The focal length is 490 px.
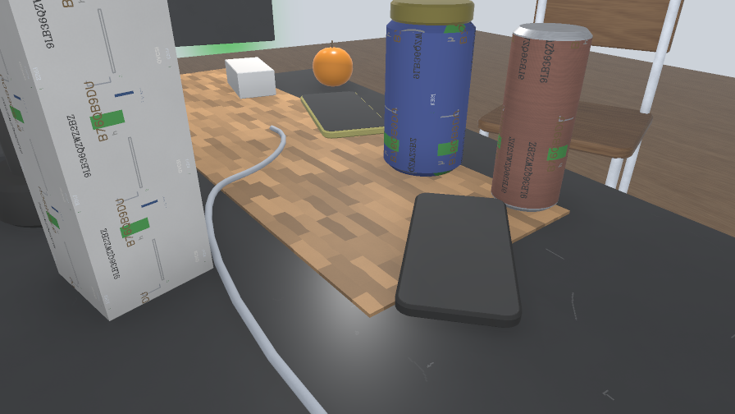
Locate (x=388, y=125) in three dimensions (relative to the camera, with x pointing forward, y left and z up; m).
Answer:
(0.435, -0.019, 0.073)

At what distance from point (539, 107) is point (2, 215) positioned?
39.5 centimetres

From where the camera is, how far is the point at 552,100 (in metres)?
0.336

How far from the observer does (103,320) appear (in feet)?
0.894

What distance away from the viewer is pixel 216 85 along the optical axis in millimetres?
731

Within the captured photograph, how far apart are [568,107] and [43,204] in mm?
336

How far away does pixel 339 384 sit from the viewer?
0.767 feet

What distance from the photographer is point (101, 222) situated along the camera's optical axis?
250mm

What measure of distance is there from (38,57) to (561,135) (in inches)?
12.39

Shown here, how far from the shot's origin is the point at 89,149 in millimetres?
235

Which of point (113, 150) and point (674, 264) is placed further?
point (674, 264)

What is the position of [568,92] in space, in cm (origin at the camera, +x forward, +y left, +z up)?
(33.6, -13.9, 7.9)

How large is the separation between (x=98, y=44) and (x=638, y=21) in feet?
5.396

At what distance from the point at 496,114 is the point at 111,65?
1424 mm

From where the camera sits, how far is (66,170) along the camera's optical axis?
230 mm

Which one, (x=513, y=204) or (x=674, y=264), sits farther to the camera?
(x=513, y=204)

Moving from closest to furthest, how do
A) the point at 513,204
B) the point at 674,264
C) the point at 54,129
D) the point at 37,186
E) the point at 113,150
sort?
the point at 54,129 < the point at 113,150 < the point at 37,186 < the point at 674,264 < the point at 513,204

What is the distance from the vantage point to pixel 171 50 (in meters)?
0.251

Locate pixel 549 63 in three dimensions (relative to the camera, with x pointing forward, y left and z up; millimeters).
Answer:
(326, -122, 96)

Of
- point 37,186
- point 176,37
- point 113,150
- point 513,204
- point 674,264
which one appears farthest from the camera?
point 176,37

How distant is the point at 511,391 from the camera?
230 mm

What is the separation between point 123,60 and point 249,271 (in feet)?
0.472
